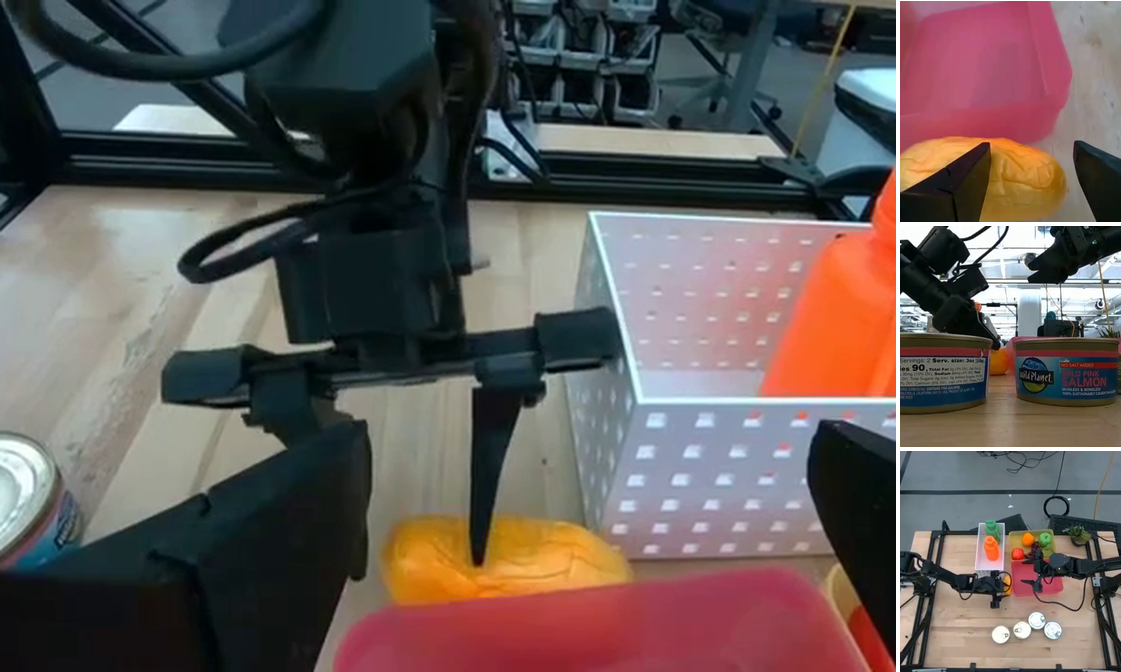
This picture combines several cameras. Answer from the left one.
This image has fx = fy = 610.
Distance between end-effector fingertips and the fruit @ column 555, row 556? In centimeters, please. Approx. 16.1cm.
